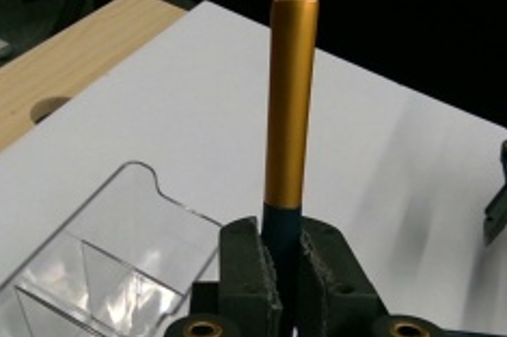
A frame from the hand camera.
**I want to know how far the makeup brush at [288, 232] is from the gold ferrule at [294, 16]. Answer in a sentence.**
The 3D distance between the makeup brush at [288, 232] and the gold ferrule at [294, 16] comes to 4.0 centimetres.

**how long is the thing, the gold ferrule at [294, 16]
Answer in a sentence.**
From one end to the other, the gold ferrule at [294, 16] is roughly 3.7 centimetres.

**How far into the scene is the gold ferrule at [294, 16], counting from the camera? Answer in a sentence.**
From where the picture was taken, the gold ferrule at [294, 16] is about 7.9 centimetres away.

